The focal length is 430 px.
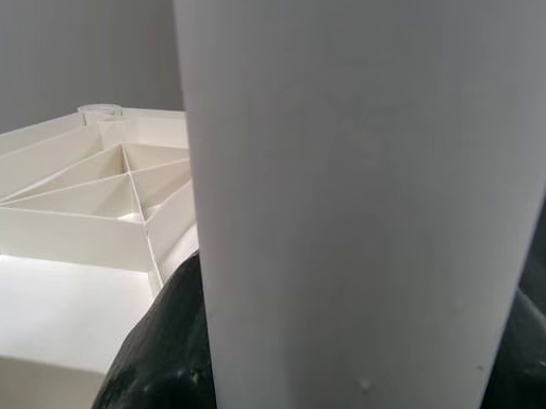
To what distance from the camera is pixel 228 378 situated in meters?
0.060

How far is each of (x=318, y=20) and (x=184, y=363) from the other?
1.80 inches

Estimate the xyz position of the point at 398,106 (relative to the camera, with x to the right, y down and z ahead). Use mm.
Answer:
(14, -11, 47)

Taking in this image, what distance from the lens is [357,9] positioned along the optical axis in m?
0.044

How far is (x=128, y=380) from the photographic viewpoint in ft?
0.189

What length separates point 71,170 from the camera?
342mm

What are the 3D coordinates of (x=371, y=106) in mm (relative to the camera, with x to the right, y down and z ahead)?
(11, -11, 47)

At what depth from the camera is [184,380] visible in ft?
0.185

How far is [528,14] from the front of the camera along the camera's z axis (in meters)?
0.044

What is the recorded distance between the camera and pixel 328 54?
4.6cm

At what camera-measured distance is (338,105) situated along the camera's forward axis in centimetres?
4.8

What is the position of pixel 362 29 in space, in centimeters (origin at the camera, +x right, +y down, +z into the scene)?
(0.9, -1.8, 4.5)

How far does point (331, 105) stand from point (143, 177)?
0.317m

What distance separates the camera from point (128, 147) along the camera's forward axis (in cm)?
39.4
